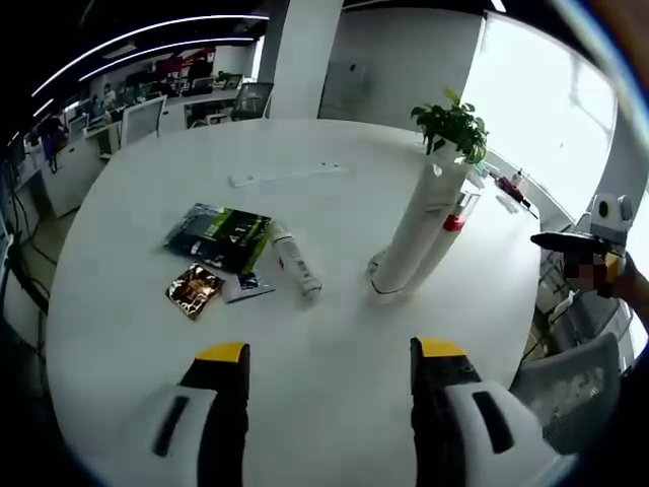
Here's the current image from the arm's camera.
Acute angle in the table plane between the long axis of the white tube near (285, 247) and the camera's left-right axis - 60 degrees
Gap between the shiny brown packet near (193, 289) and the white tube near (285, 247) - 7.5 cm
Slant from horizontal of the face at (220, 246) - 1 degree
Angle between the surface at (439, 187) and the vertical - 9 degrees
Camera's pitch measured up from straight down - 47 degrees
